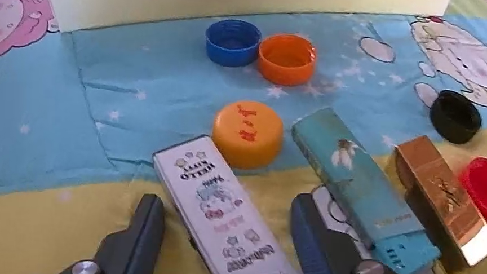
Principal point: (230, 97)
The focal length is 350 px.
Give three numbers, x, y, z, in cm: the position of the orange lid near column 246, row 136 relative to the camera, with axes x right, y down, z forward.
(0.7, 0.9, 13.6)
